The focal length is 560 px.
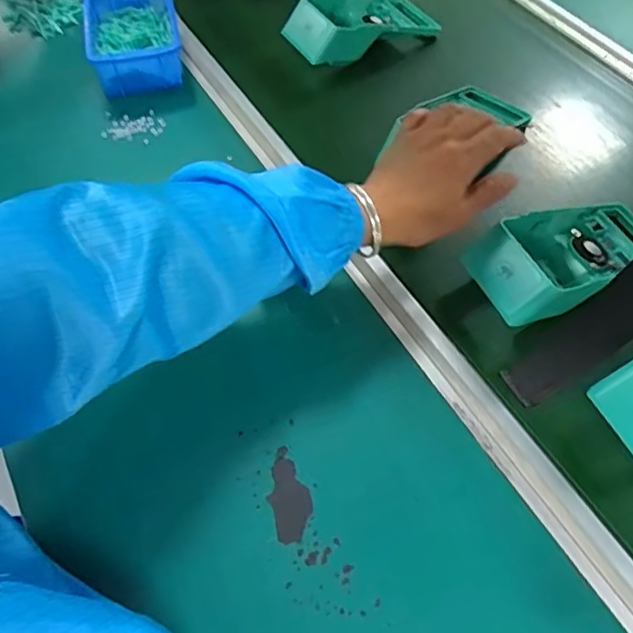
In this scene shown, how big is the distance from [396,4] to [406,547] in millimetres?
650

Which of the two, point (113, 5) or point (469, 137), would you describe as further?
point (113, 5)

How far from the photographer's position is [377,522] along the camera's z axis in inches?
15.18

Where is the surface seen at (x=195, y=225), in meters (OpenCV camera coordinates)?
(-0.073, -0.055, 0.335)

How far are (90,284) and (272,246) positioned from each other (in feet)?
0.392

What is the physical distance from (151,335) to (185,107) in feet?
1.147

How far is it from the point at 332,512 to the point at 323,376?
9.9 cm

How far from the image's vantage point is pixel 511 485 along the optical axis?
1.327 ft

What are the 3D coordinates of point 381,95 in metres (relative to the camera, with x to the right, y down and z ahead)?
(0.078, -0.269, 0.681)

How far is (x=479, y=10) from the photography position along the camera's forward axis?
48.86 inches

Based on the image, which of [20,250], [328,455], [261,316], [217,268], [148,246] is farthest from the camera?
[261,316]

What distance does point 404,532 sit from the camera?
0.383 meters

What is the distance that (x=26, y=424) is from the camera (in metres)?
0.326

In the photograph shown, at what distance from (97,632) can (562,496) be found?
0.314 metres

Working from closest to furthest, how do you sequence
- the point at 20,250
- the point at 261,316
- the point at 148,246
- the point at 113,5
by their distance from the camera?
the point at 20,250 → the point at 148,246 → the point at 261,316 → the point at 113,5

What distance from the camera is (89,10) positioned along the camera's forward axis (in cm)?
63.7

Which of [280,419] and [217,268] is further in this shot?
[280,419]

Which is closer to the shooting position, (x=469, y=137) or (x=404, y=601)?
(x=404, y=601)

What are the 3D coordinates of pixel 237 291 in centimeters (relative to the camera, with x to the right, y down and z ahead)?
(-5.3, -1.6, 37.1)

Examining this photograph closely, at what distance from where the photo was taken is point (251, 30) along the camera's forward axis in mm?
773

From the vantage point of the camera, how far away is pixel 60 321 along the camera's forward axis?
286mm

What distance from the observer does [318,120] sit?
676mm

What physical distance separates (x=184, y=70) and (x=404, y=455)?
0.467 meters
